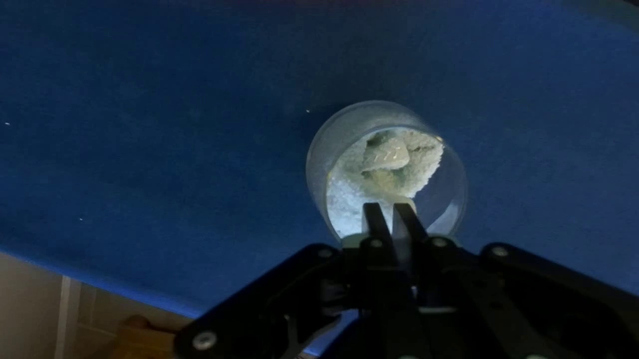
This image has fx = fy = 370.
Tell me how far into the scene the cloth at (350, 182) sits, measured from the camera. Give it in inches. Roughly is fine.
I'd estimate 7 in.
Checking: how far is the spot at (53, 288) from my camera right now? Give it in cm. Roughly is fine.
The depth is 124 cm.
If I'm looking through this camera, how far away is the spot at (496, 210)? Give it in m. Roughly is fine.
I'd say 0.29 m.
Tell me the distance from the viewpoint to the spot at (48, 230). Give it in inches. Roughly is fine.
Roughly 12 in.
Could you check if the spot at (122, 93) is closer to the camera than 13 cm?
No
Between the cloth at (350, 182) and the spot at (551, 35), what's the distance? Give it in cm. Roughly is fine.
Best guess: 19 cm.
